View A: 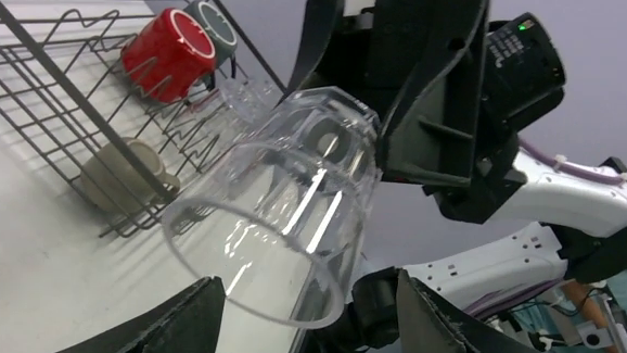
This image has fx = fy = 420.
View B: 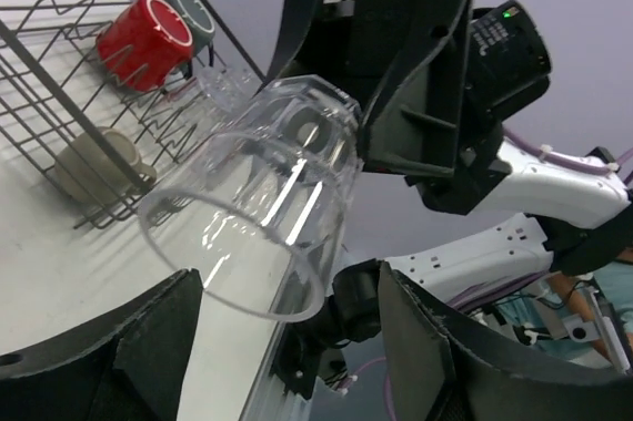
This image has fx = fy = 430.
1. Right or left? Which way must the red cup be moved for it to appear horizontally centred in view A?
right
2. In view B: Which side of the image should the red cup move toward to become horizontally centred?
right
